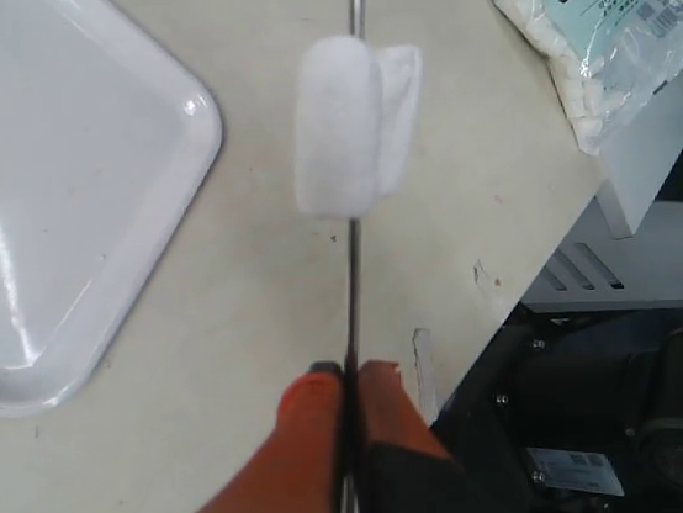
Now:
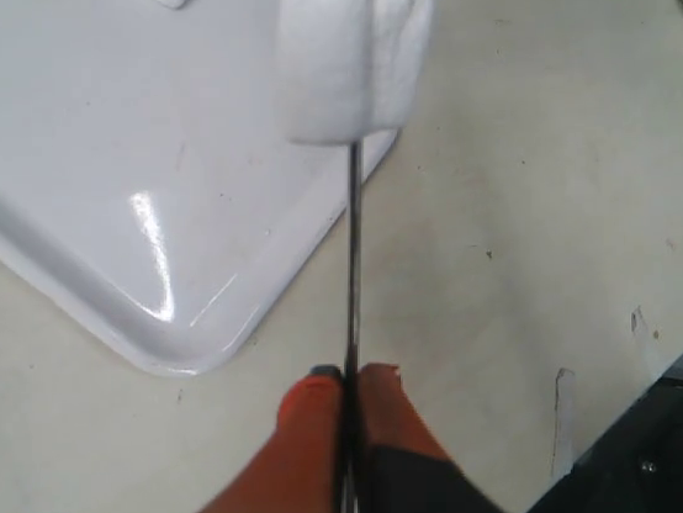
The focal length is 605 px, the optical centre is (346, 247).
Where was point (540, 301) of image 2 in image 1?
[388, 272]
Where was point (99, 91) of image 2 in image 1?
out of view
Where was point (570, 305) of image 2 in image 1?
[416, 270]
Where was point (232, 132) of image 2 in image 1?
[47, 165]
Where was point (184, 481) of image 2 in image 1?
out of view
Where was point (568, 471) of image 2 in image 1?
[436, 418]
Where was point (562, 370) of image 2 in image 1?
[417, 330]
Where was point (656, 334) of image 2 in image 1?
[498, 282]
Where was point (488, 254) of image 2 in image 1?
[333, 239]
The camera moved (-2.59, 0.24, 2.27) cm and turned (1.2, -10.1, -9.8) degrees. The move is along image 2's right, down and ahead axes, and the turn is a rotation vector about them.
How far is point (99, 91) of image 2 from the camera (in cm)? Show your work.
Same point in image 1: out of view, so can't triangulate
Depth ≈ 24.5 cm
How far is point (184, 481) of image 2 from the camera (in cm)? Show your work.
Same point in image 1: out of view, so can't triangulate
Depth ≈ 24.6 cm
